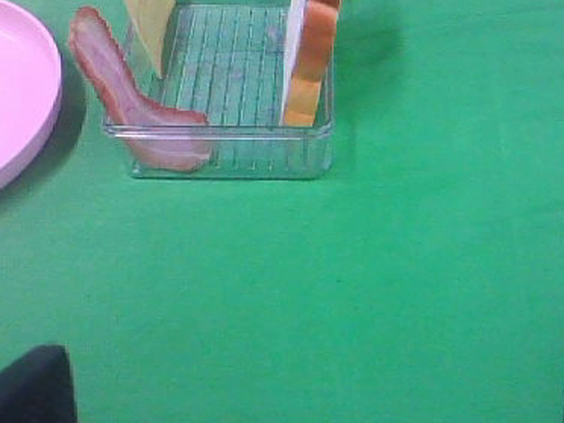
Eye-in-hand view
In the actual world, the surface at (9, 209) is how far from the surface at (563, 394)?

321 mm.

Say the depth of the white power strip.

No white power strip in view, so I can't say.

Compute the depth of the surface at (511, 222) in camera coordinates.

436 mm.

Is there a bacon strip in this image?

Yes.

